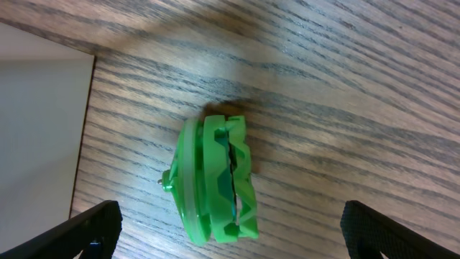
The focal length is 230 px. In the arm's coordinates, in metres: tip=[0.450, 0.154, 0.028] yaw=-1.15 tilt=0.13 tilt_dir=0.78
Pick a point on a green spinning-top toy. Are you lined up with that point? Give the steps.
Green spinning-top toy: pixel (214, 179)
Going straight down, the gripper lands at: (227, 214)
Offset right in the image ≈ -0.003 m
Offset up in the image ≈ 0.024 m
Image right, in the arm's axes = (cos(yaw), sin(yaw)) = (cos(-1.15), sin(-1.15)) = (0.408, -0.913)
Image up, in the arm's axes = (-sin(yaw), cos(yaw)) = (0.913, 0.408)
Move = offset right × image right + offset up × image up = -0.003 × (0.408, -0.913) + 0.024 × (0.913, 0.408) = (0.021, 0.013) m
New position = tip + move = (0.450, 0.154) + (0.021, 0.013) = (0.471, 0.167) m
Length of the move = √(0.021² + 0.013²) = 0.025 m
Lined up (within 0.02 m)? 0.025 ≥ 0.02, so no
